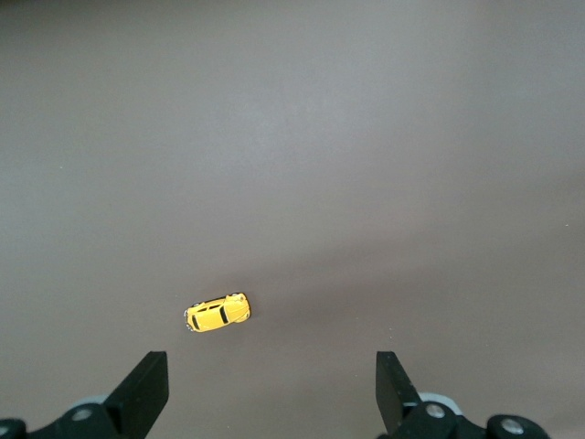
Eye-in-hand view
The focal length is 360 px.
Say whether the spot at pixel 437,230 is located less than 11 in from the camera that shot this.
No.
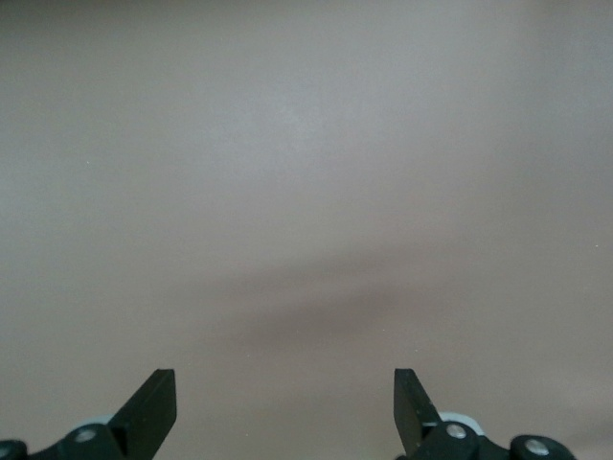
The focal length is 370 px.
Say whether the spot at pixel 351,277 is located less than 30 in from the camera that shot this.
Yes.
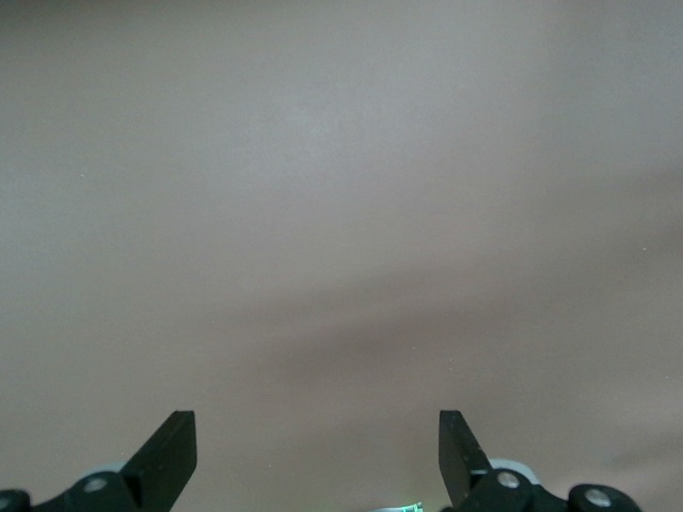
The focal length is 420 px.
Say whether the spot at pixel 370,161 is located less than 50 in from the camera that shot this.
Yes.
